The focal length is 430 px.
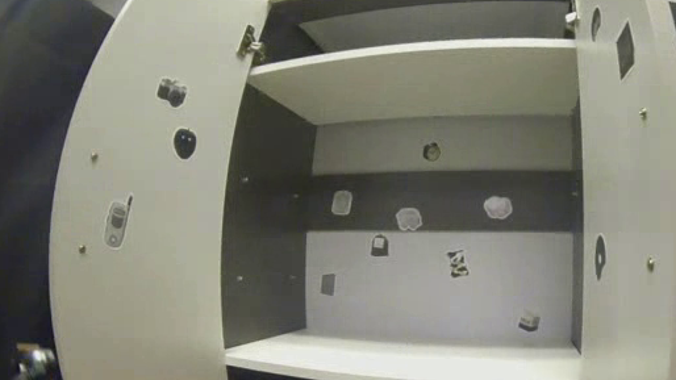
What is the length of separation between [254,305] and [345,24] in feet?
1.88

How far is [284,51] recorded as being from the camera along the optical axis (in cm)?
72.8

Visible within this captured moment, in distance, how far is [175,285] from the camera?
51.1 cm

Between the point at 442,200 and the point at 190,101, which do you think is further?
the point at 442,200

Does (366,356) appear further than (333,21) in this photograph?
No

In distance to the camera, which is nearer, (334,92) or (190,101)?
(190,101)

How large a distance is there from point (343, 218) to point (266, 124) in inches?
10.53

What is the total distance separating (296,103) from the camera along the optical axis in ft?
2.46

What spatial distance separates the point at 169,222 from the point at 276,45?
1.273 ft

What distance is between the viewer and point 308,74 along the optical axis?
628 millimetres

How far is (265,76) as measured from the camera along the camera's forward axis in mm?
645

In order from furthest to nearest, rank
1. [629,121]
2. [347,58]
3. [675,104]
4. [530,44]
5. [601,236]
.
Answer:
[347,58] → [530,44] → [601,236] → [629,121] → [675,104]

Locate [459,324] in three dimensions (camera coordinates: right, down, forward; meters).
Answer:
(0.213, 0.276, 0.702)

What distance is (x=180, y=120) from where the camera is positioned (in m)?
0.52

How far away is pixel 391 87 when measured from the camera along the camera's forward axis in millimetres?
653

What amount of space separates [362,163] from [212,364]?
507mm

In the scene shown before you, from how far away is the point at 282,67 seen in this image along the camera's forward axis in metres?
0.61

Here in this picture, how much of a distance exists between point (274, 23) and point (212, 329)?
554 mm

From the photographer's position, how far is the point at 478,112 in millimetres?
717

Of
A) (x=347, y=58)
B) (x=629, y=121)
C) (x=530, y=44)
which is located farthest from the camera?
(x=347, y=58)

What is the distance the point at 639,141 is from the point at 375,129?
2.144 ft

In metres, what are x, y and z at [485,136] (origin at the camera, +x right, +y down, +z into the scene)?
(0.270, -0.120, 0.752)

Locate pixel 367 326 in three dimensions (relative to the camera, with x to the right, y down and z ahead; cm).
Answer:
(4.8, 29.7, 77.9)
